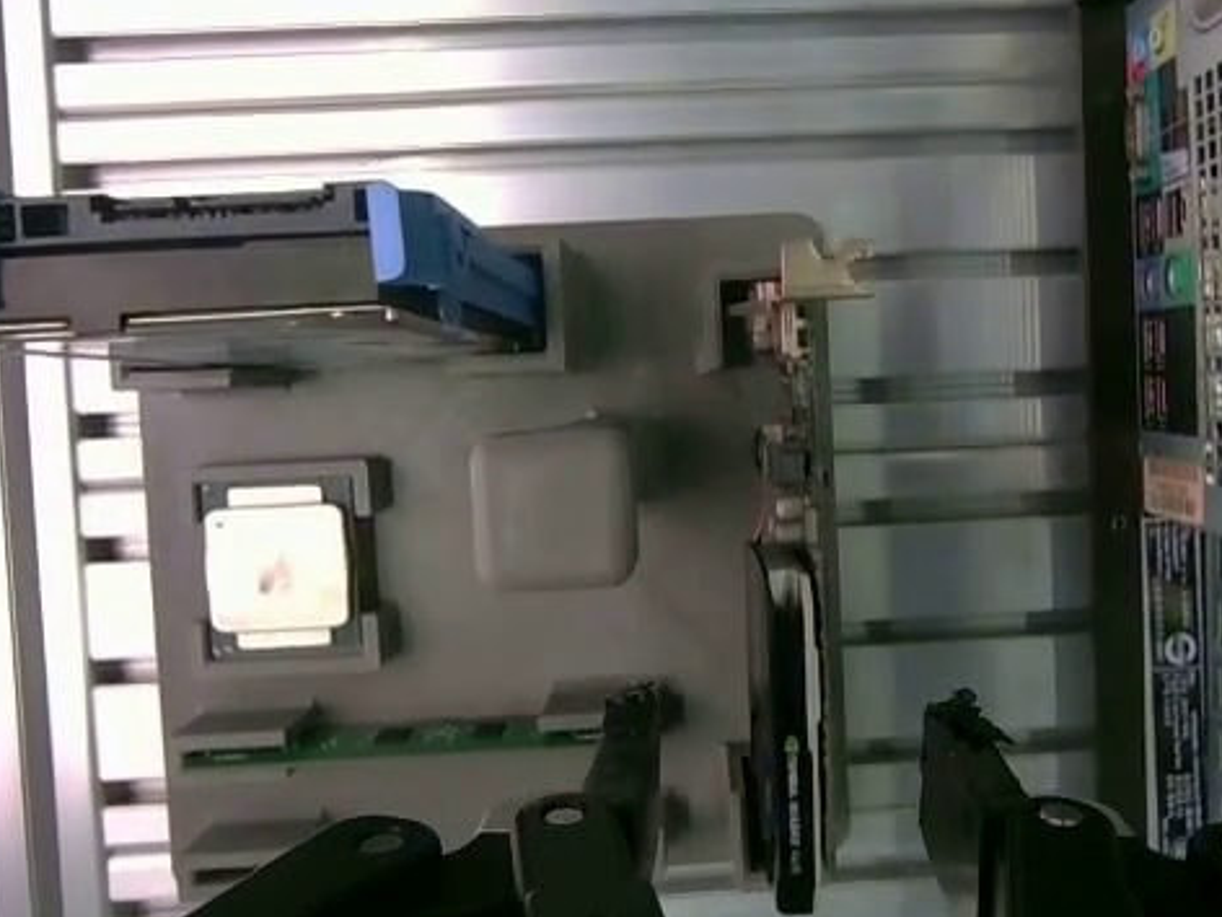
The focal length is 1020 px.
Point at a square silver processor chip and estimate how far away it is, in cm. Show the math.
Pixel: (275, 558)
Edge pixels: (205, 576), (350, 576)
Apparent size = 350 - 205 = 145 px
Physical size ≈ 4.4 cm
Depth = focal length * physical size / apparent size = 1020 * 4.4 / 145 = 31.0 cm
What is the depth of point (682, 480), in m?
0.327
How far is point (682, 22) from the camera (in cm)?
32.8
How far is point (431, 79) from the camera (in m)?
0.327
